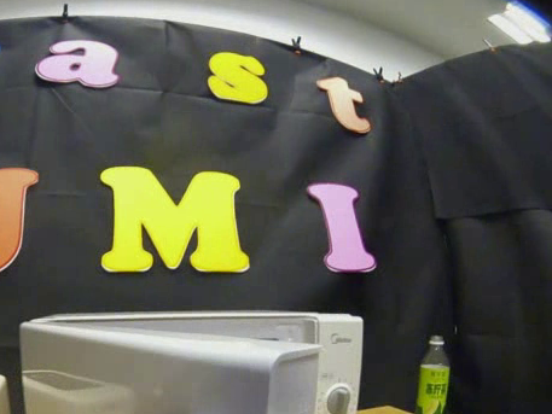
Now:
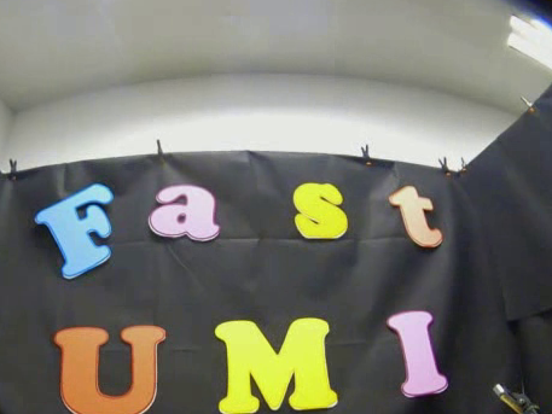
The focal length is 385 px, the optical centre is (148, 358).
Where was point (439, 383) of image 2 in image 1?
[366, 261]
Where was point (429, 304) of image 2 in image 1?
[354, 183]
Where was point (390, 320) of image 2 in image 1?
[311, 188]
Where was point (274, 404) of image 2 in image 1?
[172, 262]
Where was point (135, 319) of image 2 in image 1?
[3, 162]
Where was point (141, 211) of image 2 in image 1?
[29, 61]
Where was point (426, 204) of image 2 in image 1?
[357, 97]
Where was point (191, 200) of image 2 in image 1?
[89, 53]
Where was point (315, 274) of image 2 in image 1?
[227, 132]
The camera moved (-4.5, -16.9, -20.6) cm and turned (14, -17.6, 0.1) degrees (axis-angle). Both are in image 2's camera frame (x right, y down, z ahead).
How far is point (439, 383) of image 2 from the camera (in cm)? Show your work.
Match in image 1: (366, 261)
Lens distortion: too large to triangulate
Depth ≈ 92.8 cm
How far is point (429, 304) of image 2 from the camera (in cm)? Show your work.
Match in image 1: (354, 183)
Lens distortion: too large to triangulate
Depth ≈ 96.7 cm
